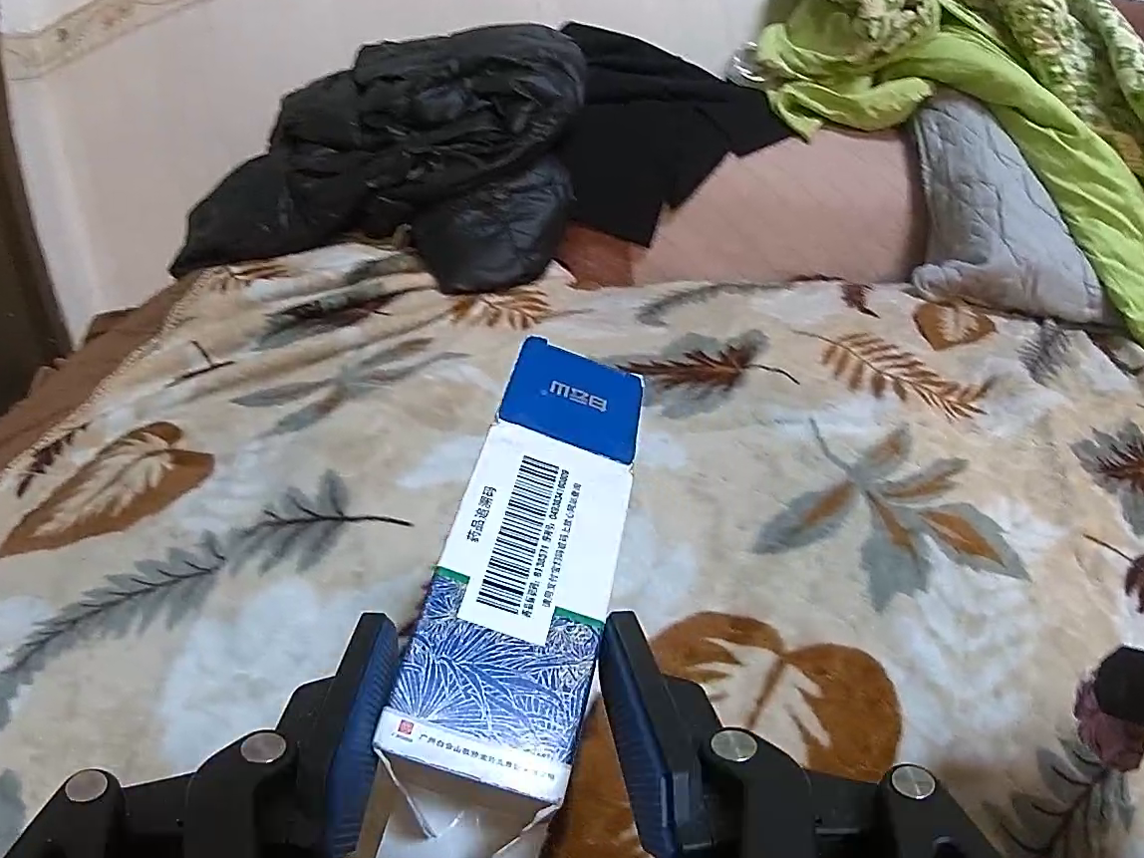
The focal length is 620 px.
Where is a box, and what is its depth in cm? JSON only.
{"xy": [477, 735], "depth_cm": 9.7}
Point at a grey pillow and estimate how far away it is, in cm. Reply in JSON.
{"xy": [1002, 249], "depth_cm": 46.5}
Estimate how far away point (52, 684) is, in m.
0.217
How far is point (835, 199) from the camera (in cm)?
60.6
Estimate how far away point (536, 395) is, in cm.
14.7
